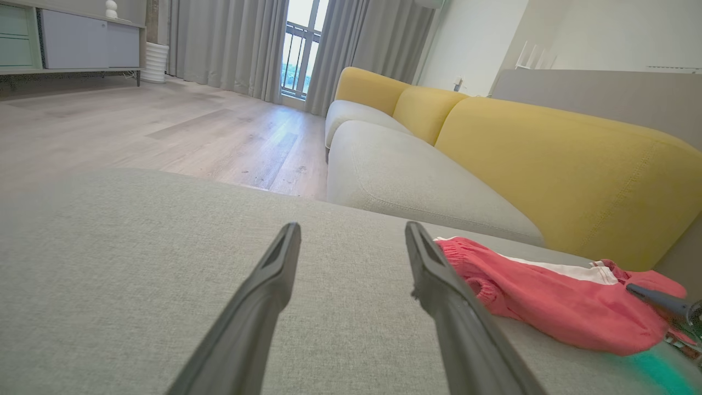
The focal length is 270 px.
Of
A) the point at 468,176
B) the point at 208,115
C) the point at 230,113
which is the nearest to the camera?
the point at 468,176

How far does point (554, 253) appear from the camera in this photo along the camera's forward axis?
516mm

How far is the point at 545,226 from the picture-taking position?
2.576 feet

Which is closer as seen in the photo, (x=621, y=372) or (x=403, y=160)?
(x=621, y=372)

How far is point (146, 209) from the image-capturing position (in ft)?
0.952

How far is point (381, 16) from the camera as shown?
10.283 ft

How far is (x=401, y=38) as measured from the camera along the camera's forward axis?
3.249 meters

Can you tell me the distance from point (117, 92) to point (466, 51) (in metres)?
2.763

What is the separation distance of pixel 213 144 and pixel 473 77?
1882 millimetres

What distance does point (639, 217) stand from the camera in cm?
63.4

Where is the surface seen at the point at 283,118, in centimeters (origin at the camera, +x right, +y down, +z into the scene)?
(-69.4, -94.1, 275.9)

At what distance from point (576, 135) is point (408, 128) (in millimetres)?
1463

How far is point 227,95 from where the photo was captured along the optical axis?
3.042 meters

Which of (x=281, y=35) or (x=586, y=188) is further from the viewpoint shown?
(x=281, y=35)

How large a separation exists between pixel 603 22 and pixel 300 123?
7.644 feet

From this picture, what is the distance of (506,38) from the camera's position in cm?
169.1

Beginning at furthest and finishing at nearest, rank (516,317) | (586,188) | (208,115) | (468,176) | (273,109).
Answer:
(273,109)
(208,115)
(468,176)
(586,188)
(516,317)

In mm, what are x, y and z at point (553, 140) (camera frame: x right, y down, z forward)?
(647, -221, 841)

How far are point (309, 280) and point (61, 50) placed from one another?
2334mm

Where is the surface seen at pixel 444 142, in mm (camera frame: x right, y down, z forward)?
(546, -392, 1562)

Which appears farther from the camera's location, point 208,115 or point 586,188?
point 208,115

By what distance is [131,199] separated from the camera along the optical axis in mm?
302

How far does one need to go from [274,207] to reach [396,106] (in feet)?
8.529
